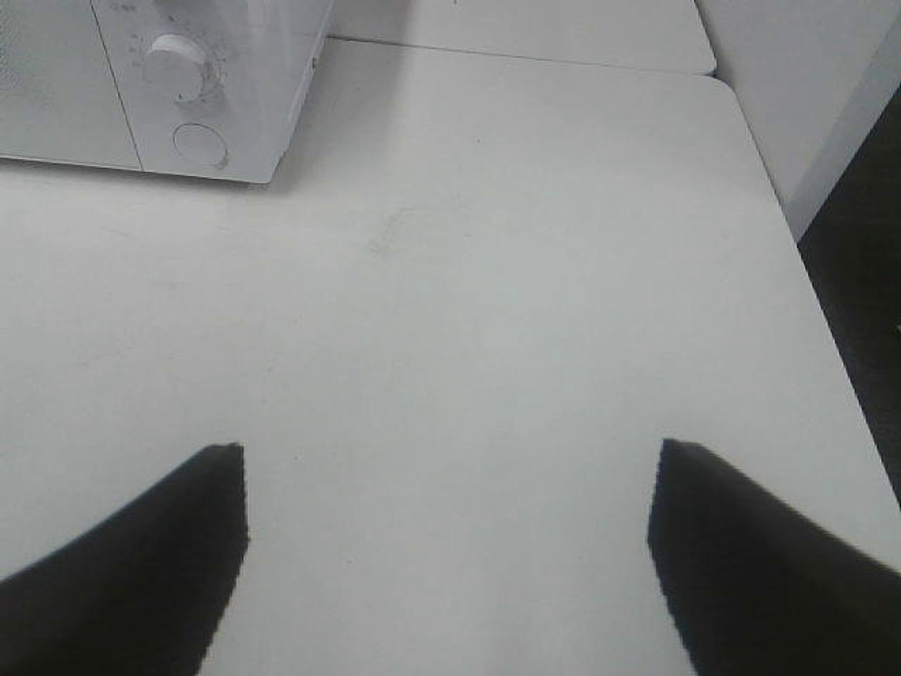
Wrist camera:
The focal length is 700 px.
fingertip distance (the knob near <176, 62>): 37.9 cm.
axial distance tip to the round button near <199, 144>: 38.7 cm.
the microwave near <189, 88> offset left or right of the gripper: Left: 15.0 cm.
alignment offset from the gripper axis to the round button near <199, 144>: Left: 16.1 cm / up: 0.8 cm.
